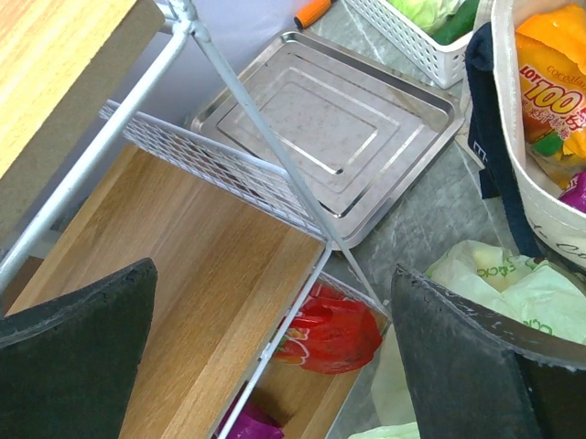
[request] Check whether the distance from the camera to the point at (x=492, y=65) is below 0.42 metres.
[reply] Yes
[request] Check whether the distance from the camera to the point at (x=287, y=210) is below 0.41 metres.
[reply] Yes
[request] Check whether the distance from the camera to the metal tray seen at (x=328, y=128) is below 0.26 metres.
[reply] No
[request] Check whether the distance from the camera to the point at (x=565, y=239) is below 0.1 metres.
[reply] No
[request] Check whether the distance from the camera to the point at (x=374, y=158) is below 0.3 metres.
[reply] No
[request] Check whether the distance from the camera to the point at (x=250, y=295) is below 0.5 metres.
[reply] Yes
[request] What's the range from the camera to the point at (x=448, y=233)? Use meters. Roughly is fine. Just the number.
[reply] 0.46
